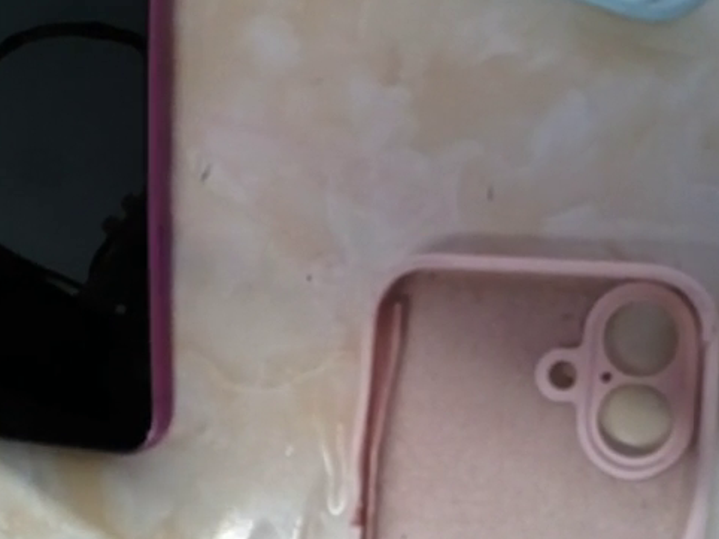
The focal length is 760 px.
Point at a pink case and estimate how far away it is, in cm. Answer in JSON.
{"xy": [494, 475], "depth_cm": 16.6}
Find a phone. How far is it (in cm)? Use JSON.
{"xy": [67, 273], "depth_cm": 20.0}
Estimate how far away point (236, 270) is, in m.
0.191
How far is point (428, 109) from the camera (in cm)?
17.7
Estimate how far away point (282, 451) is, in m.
0.183
